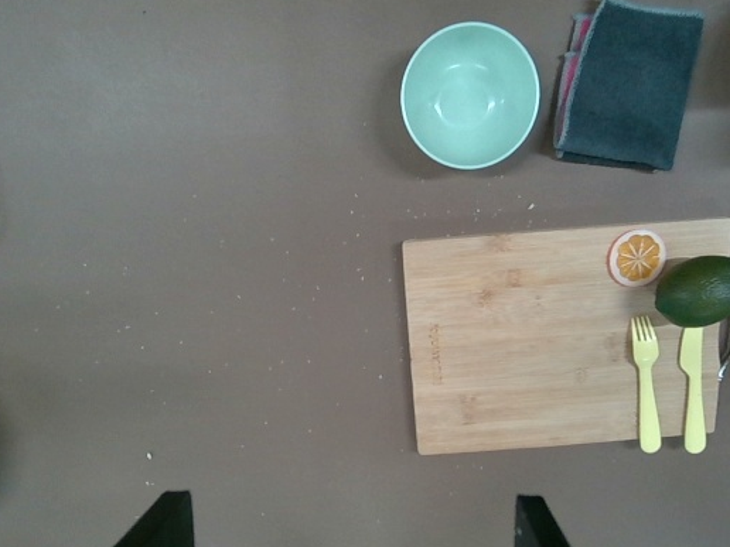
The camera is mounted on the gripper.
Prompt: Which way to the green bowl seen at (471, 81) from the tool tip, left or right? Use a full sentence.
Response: To grasp the green bowl seen at (471, 81), the jaws have to slide right.

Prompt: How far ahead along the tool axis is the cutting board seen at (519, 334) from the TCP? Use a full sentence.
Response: Measured along the approach axis, the fingertips are short of the cutting board seen at (519, 334) by 40.3 centimeters.

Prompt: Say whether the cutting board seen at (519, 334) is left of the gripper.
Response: No.

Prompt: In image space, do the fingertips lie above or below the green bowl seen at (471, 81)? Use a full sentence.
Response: The fingertips appear below the green bowl seen at (471, 81) in the photo.

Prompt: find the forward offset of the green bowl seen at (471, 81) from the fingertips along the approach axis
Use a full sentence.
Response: For the fingertips to be even with the green bowl seen at (471, 81), the arm must advance 36.7 centimeters.

